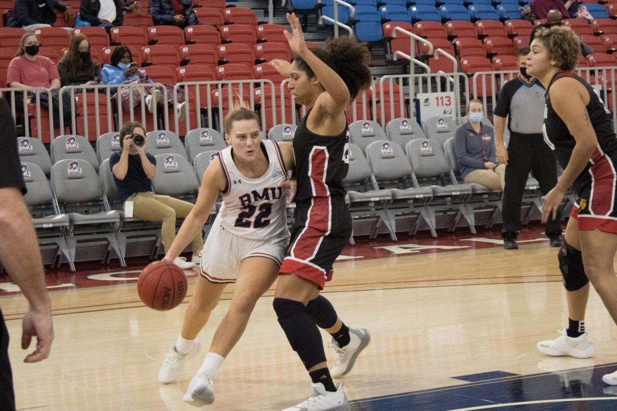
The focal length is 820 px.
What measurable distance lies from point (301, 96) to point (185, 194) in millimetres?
5475

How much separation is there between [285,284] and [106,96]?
260 inches

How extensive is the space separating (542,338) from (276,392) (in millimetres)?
1735

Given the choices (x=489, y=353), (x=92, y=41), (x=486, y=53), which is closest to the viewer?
(x=489, y=353)

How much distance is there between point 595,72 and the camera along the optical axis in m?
11.5

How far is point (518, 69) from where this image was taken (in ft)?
39.5

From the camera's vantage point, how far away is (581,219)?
4.01 meters

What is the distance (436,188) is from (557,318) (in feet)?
14.0

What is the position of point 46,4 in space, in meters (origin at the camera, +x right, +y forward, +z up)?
(-3.82, 12.02, 2.93)

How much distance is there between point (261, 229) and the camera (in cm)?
395

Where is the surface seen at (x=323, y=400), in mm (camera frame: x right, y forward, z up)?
(62, 3463, -819)

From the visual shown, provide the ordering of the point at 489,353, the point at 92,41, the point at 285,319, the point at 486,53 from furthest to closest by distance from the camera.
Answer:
the point at 486,53 → the point at 92,41 → the point at 489,353 → the point at 285,319

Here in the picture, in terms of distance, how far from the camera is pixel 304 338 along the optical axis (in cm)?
349

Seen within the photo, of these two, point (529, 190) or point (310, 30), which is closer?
point (529, 190)

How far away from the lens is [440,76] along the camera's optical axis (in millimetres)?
12125

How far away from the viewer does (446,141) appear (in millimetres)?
10188

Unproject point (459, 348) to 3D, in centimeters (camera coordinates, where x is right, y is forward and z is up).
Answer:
(86, 466, -81)

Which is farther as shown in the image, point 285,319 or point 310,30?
point 310,30

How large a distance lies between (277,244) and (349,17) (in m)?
10.9

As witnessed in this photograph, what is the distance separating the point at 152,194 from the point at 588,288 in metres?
5.11

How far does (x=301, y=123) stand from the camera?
3.80 metres

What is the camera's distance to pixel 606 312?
5461 mm

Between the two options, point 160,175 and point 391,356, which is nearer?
point 391,356
